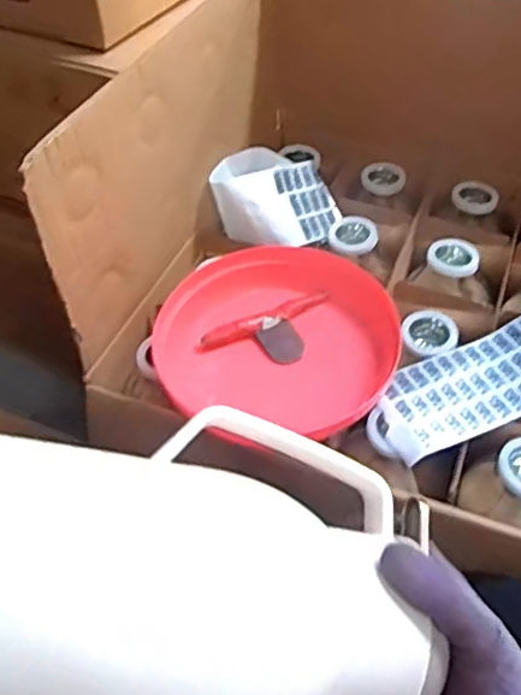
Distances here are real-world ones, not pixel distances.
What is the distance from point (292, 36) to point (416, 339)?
1.348 feet

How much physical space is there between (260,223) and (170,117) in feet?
0.562

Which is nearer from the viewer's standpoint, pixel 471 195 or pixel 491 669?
pixel 491 669

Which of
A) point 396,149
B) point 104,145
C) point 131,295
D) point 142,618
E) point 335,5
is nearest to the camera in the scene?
point 142,618

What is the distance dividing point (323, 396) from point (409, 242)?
0.893 feet

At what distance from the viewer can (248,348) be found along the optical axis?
696 mm

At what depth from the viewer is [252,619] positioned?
0.352 meters

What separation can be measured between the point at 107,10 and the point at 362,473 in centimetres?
62.7

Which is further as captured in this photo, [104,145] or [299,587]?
[104,145]

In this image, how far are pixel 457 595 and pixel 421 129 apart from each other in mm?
665

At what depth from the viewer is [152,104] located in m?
0.631

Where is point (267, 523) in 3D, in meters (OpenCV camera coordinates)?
(0.005, 0.090, 0.373)

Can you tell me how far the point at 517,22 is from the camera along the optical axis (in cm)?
75.4

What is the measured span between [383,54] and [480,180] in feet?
0.672

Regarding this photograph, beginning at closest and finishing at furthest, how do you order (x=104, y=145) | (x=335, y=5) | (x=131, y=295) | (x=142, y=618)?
(x=142, y=618), (x=104, y=145), (x=131, y=295), (x=335, y=5)

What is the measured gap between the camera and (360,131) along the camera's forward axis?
0.883 meters

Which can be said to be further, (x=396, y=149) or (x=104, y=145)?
(x=396, y=149)

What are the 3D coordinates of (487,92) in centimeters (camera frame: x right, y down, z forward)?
(28.3, -31.7, 81.4)

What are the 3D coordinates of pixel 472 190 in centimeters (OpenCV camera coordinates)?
(27.0, -19.9, 84.6)

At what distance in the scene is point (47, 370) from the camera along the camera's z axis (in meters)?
1.397

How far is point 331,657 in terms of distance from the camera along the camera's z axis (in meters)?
0.346

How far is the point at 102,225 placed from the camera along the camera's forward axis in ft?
2.025

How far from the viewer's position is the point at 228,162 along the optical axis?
0.813m
